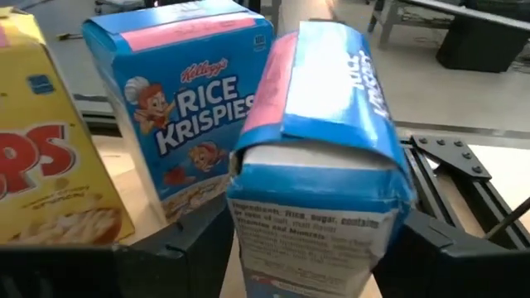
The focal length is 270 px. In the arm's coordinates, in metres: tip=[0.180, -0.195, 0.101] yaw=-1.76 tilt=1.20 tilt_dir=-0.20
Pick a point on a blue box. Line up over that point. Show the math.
Blue box: pixel (319, 165)
Going straight down, the gripper lands at: (296, 194)
Offset right in the picture ~ -0.002 m
Offset up in the picture ~ -0.029 m (measured parallel to the ground, though from here the point appears above the landing spot)
Picture right, in the arm's axes = (cos(yaw), sin(yaw)) = (cos(-1.76), sin(-1.76)) = (-0.188, -0.982)
Picture up, in the arm's axes = (-sin(yaw), cos(yaw)) = (0.982, -0.188)
Move = offset right * picture right + offset up * picture up = -0.002 * (-0.188, -0.982) + (-0.029) * (0.982, -0.188) = (-0.028, 0.007) m
New position = tip + move = (0.180, -0.195) + (-0.028, 0.007) = (0.152, -0.188) m
Distance to move = sqrt((-0.028)**2 + 0.007**2) = 0.029 m
Lined up to begin with (within 0.02 m)? 0.029 >= 0.02, so no
